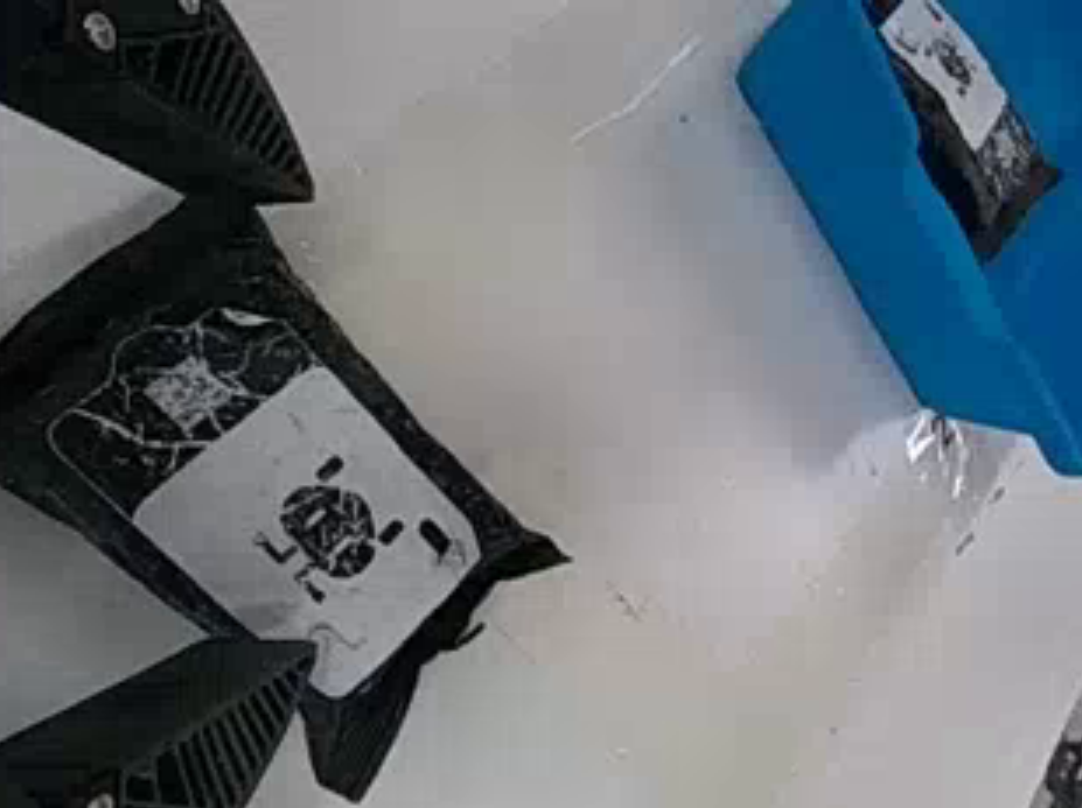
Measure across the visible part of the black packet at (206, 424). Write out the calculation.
True span ≈ 12.6 cm
Opposite edges: (59, 292), (452, 645)
Span in the image = √((452 − 59)² + (645 − 292)²) = 528 px
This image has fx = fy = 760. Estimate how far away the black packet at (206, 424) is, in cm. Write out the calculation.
Distance from the camera = focal length × true span / span in the image = 760 × 12.6 / 528 = 18.1 cm
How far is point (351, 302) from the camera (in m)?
0.223
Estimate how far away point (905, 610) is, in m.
0.354
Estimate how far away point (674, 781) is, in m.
0.279
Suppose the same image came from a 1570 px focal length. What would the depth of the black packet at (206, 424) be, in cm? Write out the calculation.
Distance from the camera = focal length × true span / span in the image = 1570 × 12.6 / 528 = 37.5 cm
